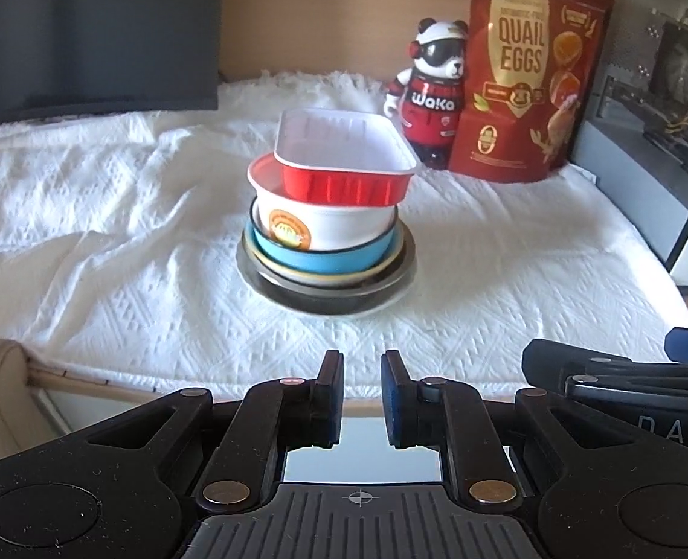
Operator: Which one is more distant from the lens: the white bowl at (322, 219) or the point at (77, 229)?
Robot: point at (77, 229)
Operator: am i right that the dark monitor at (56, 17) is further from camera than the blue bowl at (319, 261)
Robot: Yes
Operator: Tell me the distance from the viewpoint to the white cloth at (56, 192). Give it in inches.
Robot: 20.8
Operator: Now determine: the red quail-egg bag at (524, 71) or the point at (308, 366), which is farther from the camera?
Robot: red quail-egg bag at (524, 71)
